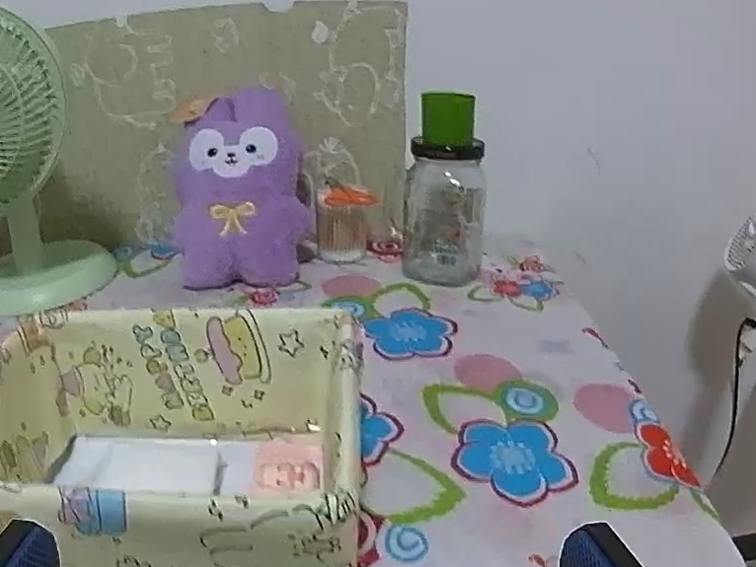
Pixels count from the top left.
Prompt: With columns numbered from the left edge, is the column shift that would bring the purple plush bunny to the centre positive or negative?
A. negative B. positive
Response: B

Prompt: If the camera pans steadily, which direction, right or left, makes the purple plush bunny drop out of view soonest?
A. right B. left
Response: A

